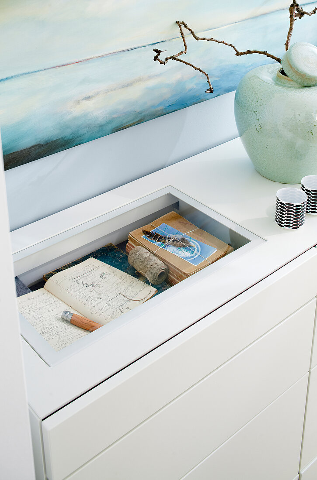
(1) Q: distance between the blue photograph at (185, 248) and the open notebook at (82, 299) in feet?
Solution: 0.9 feet.
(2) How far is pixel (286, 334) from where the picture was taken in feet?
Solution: 5.6 feet.
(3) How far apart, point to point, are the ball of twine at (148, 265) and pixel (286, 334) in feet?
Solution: 1.3 feet.
